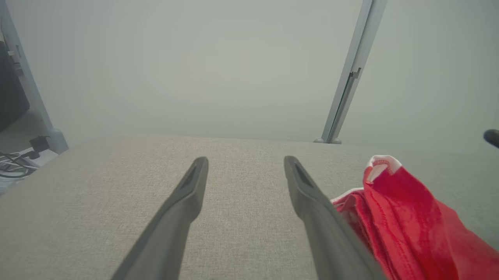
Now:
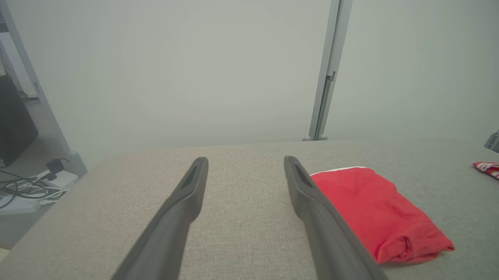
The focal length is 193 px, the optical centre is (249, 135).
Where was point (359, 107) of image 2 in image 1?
[381, 111]
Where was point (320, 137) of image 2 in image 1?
[334, 140]
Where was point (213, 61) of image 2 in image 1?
[223, 39]
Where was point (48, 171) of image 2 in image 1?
[31, 148]
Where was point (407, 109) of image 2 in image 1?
[433, 119]
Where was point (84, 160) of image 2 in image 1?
[67, 140]
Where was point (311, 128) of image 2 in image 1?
[326, 128]
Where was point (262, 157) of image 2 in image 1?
[274, 158]
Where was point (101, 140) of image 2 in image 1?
[87, 120]
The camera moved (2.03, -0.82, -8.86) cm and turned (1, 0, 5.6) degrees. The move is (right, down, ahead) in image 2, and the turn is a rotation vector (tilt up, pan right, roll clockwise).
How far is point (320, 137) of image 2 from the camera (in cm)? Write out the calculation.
Same point in image 1: (334, 140)
Lens distortion: small
With the camera's turn undone = (334, 140) rotated by (-1, 0, -5.6) degrees = (334, 135)
Shift in x = 334 - 320 = 14 px
Pixels from centre = 334 - 249 = 85 px
Depth = (focal length * move right - pixels from centre * move ahead) / shift = (193 * 2.03 - 85 * (-8.86)) / 14 = (391.79 - (-753.1)) / 14 = 1144.89 / 14 = 81.8 cm
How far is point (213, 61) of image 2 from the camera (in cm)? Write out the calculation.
Same point in image 1: (223, 39)
Lens distortion: small
With the camera's turn undone = (223, 39) rotated by (-1, 0, -5.6) degrees = (214, 46)
Shift in y = 46 - 61 = -15 px
Pixels from centre = 46 - 135 = -89 px
Depth = (focal length * move down - pixels from centre * move ahead) / shift = (193 * (-0.82) - (-89) * (-8.86)) / (-15) = (-158.26 - 788.54) / (-15) = -946.8 / (-15) = 63.1 cm
